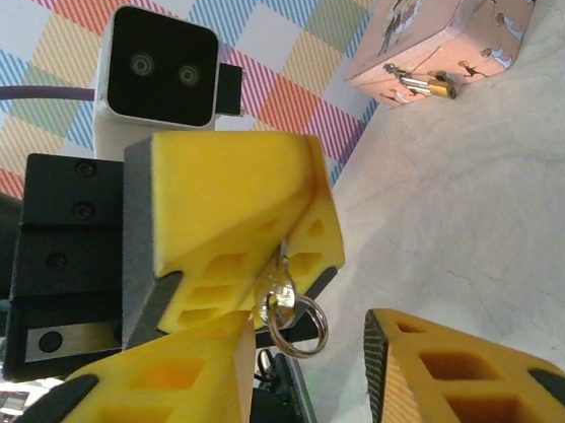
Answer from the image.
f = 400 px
To place a caption next to the padlock at (430, 85) outside the gap between the padlock at (430, 85) and the gripper, should it sit to the right or left of the padlock at (430, 85)? right
Which way should the wrist shift in the image, left or right, to go from hovering above the key at (280, 293) to hovering above the padlock at (430, 85)? right
Turning the camera which way, right or left, would succeed in moving the pink box at (462, 7) toward the centre of the frame? right
